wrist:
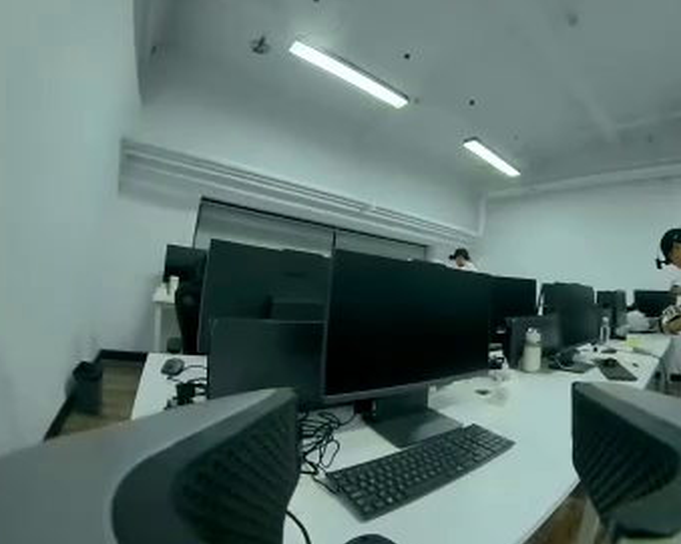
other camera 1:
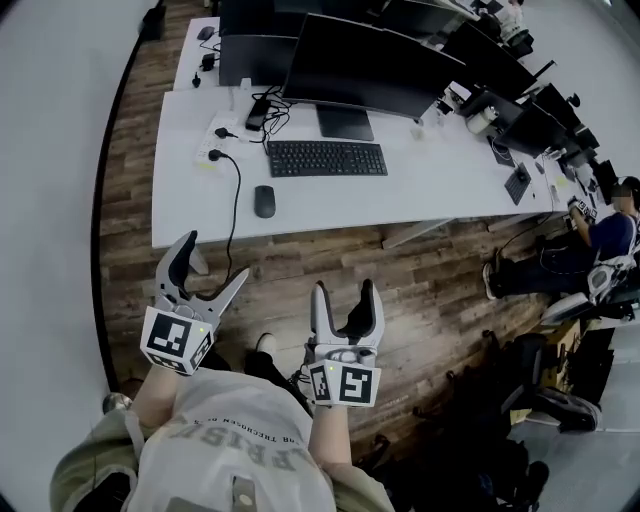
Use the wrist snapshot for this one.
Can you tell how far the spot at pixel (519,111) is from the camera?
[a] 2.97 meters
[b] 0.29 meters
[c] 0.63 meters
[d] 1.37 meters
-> [a] 2.97 meters
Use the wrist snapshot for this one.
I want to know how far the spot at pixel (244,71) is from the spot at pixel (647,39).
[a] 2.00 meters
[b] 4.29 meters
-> [b] 4.29 meters
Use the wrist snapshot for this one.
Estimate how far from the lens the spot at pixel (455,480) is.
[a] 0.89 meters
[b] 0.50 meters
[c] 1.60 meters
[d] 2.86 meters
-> [b] 0.50 meters
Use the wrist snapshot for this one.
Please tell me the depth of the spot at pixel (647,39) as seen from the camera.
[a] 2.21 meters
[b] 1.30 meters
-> [b] 1.30 meters
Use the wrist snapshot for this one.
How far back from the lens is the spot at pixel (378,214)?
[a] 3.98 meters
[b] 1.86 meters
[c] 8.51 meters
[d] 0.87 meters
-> [a] 3.98 meters
